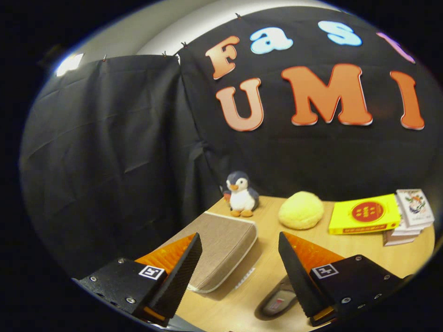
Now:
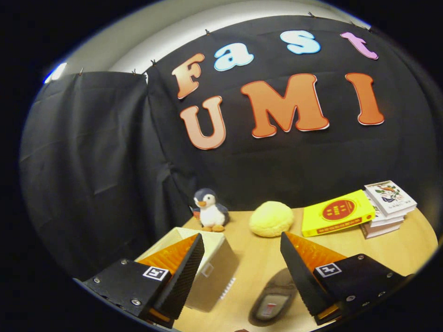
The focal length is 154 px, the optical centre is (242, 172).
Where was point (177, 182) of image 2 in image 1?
[209, 161]
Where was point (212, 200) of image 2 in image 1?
[244, 184]
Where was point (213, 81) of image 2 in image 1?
[250, 63]
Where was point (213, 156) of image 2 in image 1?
[248, 138]
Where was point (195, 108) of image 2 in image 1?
[232, 89]
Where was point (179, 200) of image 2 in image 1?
[210, 178]
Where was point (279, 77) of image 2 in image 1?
[323, 64]
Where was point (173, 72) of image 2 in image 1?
[207, 53]
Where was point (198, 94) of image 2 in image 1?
[234, 75]
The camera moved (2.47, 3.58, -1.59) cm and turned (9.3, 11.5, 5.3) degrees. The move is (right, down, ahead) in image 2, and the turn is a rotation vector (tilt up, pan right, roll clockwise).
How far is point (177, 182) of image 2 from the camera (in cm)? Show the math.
Same point in image 1: (209, 161)
Lens distortion: small
Corrected for the turn = (209, 161) rotated by (-9.3, -11.5, -5.3) degrees = (175, 191)
Shift in y = 191 - 182 = 9 px, too small to triangulate
Depth by eye ~ 105.4 cm
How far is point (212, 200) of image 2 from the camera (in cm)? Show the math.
Same point in image 1: (244, 184)
Lens distortion: too large to triangulate
Depth by eye ~ 64.7 cm
